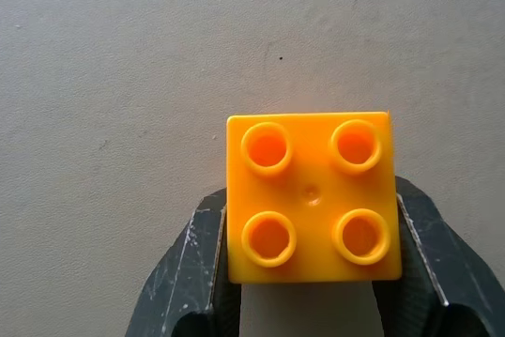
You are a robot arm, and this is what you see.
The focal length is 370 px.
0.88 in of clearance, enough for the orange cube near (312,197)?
no

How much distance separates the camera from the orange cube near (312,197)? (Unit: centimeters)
7.6

